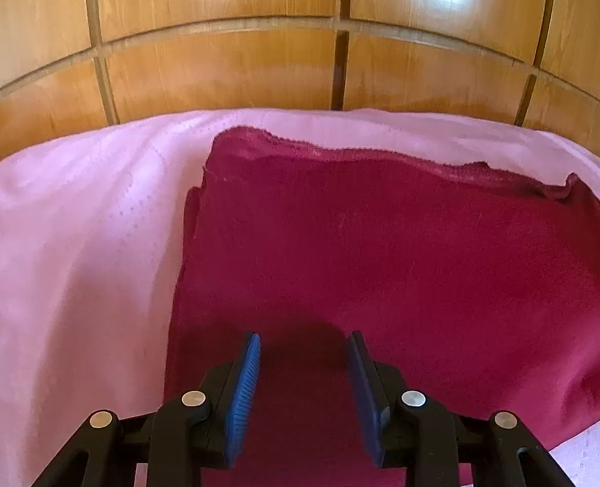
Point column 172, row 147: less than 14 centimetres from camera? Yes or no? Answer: No.
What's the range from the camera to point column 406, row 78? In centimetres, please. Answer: 46.0
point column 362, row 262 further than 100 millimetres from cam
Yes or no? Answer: Yes.
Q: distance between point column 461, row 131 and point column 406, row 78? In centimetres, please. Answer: 14.1
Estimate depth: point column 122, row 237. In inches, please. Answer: 9.1
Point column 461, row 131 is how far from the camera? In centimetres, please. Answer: 40.3
